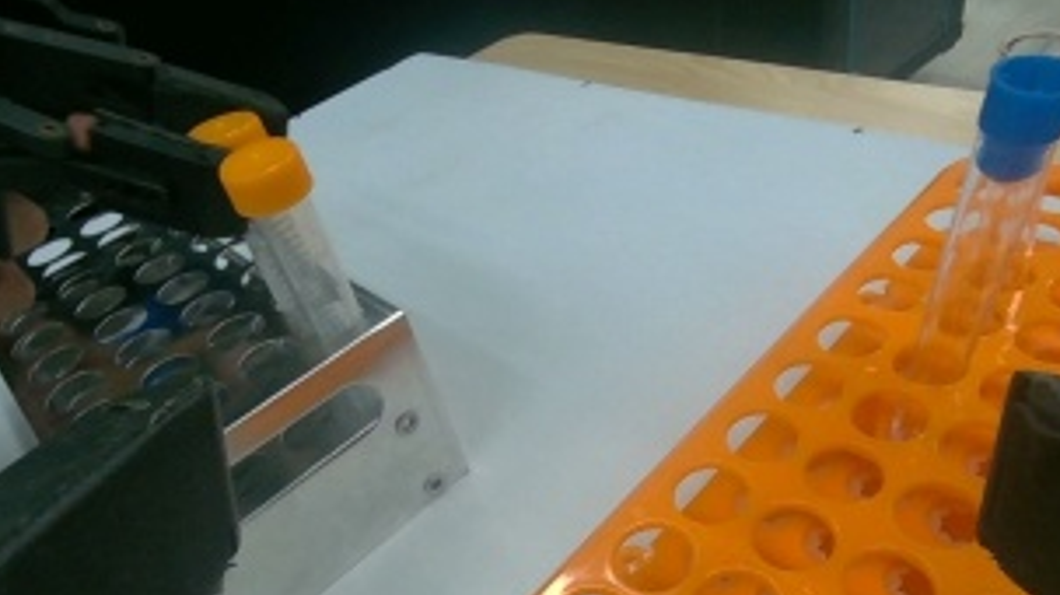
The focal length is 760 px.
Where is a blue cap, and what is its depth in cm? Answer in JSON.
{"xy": [1040, 82], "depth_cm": 14.2}
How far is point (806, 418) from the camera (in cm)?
19.5
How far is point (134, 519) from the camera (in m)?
0.069
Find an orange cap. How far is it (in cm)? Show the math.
Position in the image: (267, 173)
Edges: (229, 195), (301, 159)
Apparent size = √((301 − 229)² + (195 − 159)²) = 80 px
True size ≈ 2.0 cm
Distance = focal length × true size / apparent size = 760 × 2.0 / 80 = 19.0 cm
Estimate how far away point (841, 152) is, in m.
0.381
